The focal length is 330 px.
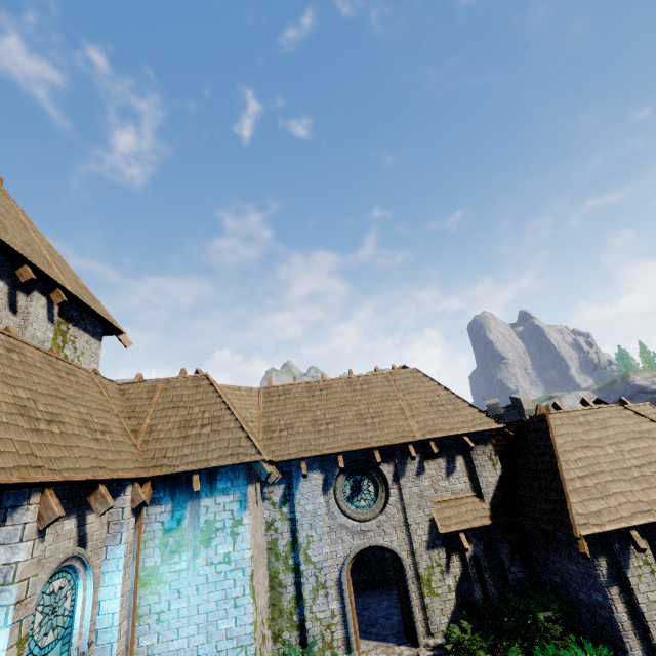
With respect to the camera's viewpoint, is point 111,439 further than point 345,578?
No

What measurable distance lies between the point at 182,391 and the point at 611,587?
13.4 meters

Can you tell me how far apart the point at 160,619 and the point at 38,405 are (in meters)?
5.83

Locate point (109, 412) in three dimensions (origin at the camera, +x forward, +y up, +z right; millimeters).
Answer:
(9148, -2359, -6104)

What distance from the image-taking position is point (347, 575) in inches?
426

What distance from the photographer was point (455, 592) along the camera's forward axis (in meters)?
10.8

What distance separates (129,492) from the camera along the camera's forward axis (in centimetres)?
773

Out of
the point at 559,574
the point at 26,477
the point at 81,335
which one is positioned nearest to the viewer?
the point at 26,477

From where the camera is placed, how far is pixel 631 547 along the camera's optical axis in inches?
348

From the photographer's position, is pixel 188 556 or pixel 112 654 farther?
pixel 188 556

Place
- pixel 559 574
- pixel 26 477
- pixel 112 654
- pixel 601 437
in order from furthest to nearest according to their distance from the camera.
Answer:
pixel 601 437 > pixel 559 574 > pixel 112 654 > pixel 26 477

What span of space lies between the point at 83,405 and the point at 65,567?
3.39 meters

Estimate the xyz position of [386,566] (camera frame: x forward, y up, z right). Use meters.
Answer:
(15.48, -11.25, 2.78)

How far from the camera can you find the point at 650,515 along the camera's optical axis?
901 cm

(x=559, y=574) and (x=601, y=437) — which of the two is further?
(x=601, y=437)

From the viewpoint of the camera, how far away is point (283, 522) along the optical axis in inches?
445

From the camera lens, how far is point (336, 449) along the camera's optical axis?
469 inches

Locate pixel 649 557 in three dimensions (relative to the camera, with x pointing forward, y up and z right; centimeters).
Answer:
(879, -614, 861)

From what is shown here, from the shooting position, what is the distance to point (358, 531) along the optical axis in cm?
1127

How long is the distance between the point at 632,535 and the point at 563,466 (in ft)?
6.79

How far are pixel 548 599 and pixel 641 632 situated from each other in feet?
6.44

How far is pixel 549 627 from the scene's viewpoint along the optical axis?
29.8 ft

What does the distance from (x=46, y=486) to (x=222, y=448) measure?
4.32 meters
